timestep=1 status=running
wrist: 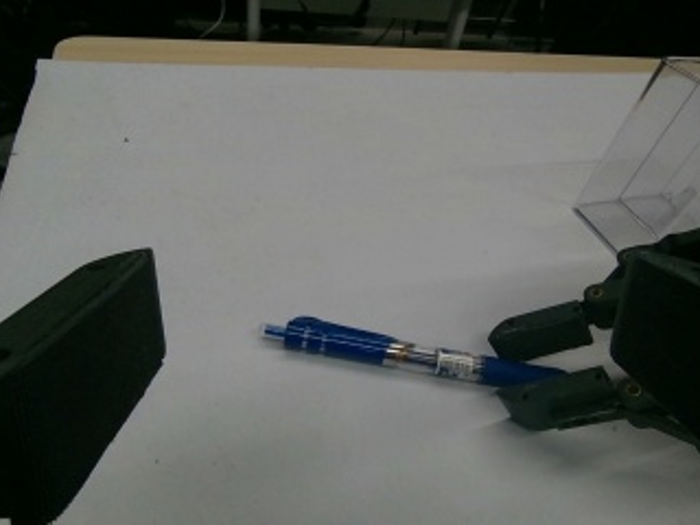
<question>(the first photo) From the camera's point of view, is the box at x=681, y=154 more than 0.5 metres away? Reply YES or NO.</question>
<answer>NO</answer>
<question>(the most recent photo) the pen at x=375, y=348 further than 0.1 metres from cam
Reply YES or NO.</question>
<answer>YES</answer>
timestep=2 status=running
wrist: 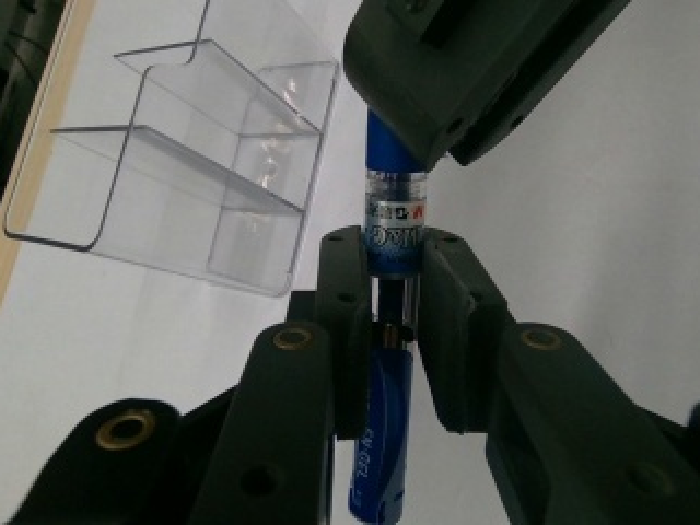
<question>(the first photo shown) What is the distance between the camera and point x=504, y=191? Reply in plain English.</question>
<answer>I'd estimate 0.319 metres.</answer>
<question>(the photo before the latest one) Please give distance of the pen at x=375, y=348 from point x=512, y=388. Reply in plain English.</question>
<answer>Around 0.060 metres, point to point.</answer>
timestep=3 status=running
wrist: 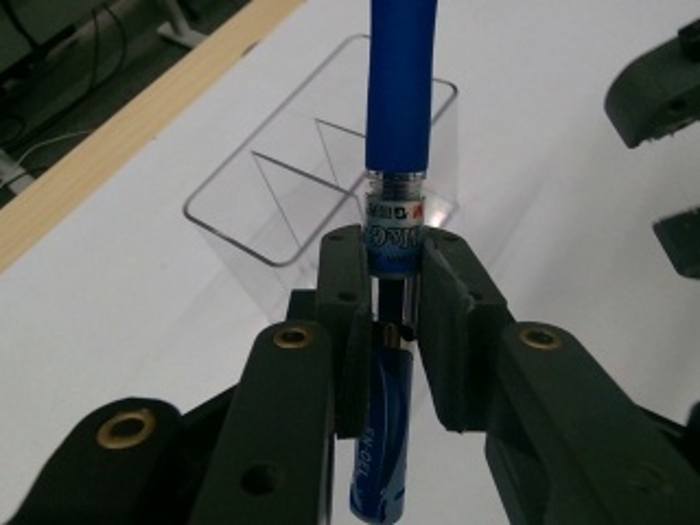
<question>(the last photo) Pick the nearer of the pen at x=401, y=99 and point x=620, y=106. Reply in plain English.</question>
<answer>The pen at x=401, y=99 is nearer.</answer>
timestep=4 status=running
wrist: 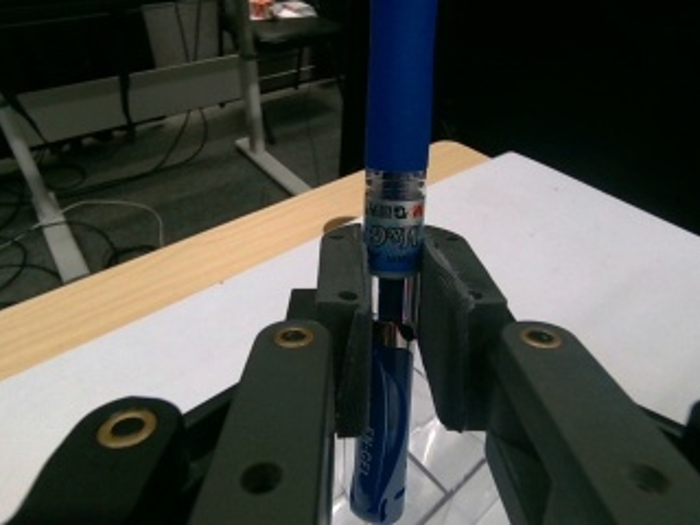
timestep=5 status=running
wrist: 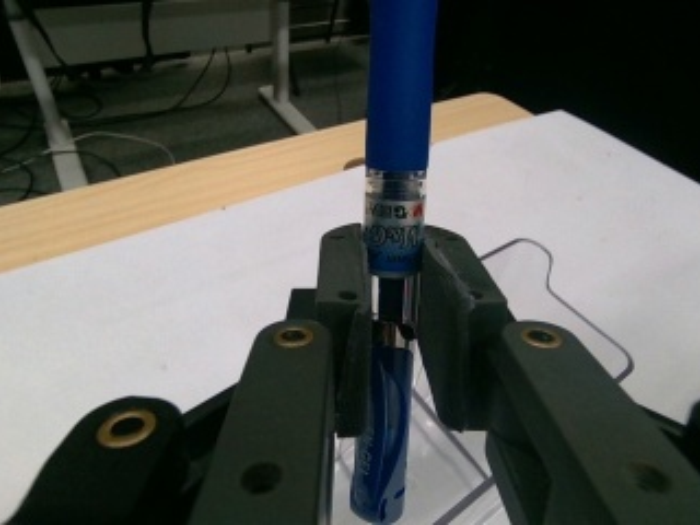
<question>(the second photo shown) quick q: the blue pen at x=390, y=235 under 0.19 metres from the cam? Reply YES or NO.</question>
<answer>YES</answer>
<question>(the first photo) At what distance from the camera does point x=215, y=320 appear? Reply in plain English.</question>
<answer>0.214 metres.</answer>
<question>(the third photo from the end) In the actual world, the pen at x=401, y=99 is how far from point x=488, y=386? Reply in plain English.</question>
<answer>Looks like 0.052 metres.</answer>
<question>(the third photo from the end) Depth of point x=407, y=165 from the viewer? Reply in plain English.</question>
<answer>Looks like 0.090 metres.</answer>
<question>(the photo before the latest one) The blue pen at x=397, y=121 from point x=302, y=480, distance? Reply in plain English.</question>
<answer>Roughly 0.069 metres.</answer>
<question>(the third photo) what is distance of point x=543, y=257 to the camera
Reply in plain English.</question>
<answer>That's 0.265 metres.</answer>
